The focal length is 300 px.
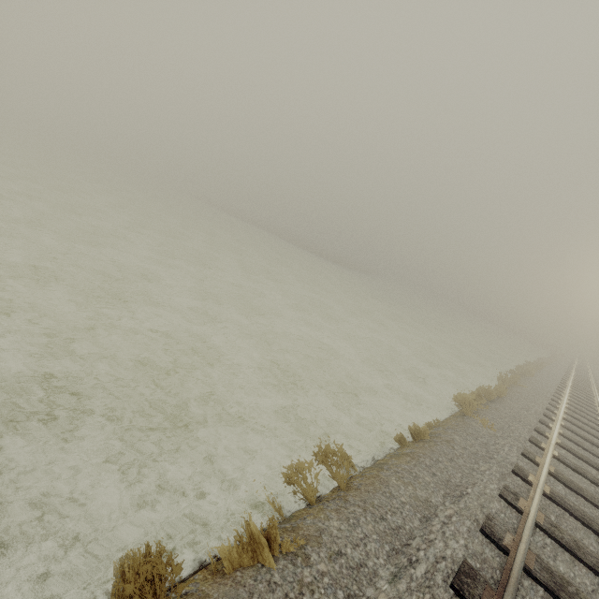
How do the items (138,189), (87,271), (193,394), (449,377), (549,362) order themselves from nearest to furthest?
(193,394)
(87,271)
(449,377)
(549,362)
(138,189)

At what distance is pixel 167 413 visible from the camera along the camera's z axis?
6.00 metres

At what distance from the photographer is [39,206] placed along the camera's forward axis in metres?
15.1

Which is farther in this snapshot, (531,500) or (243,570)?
(531,500)

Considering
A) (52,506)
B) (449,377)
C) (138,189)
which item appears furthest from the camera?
(138,189)

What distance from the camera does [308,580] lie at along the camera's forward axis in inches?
122

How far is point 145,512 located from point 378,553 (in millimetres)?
3167

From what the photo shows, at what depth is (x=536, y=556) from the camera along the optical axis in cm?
442

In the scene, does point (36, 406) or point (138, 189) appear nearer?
point (36, 406)

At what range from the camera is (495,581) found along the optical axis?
3818 mm

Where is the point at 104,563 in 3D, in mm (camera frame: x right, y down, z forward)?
(-2283, 3093, 3504)

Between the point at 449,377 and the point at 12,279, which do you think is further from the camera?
the point at 449,377

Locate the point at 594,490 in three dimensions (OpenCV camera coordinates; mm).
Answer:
(7248, 4698, 7352)

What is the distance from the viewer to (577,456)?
893 centimetres

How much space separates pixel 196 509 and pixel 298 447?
2.47 m

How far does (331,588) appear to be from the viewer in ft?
10.3

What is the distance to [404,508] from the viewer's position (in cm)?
455

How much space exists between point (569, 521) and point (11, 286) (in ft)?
45.1

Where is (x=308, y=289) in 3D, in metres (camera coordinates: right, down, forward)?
(0.64, -0.71, 21.52)

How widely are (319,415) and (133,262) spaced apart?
34.5 ft

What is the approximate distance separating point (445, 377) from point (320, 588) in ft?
44.0
